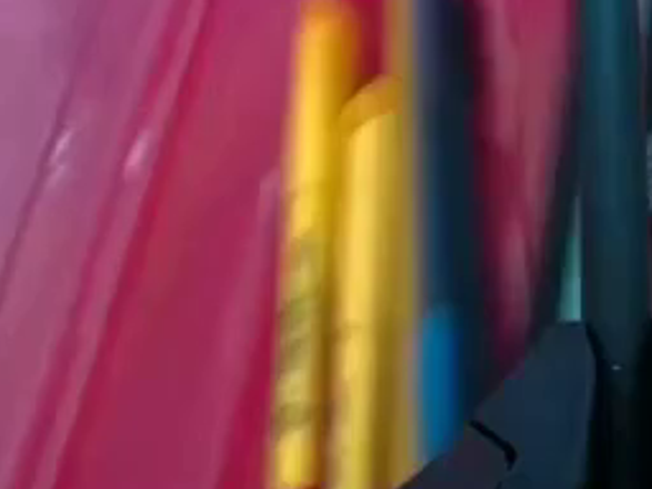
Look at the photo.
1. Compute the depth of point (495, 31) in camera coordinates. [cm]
Somewhere near 21.7 centimeters.
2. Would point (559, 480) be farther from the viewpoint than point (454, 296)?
no
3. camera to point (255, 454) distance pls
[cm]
It's 21.1 centimeters away.
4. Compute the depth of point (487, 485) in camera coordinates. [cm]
Somewhere near 6.3 centimeters.
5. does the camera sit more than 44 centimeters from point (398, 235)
no
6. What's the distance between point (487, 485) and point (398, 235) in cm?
Best guess: 14.2 centimeters.
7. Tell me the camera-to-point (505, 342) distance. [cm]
Looks like 18.5 centimeters.
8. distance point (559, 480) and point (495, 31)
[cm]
Around 17.4 centimeters, point to point.
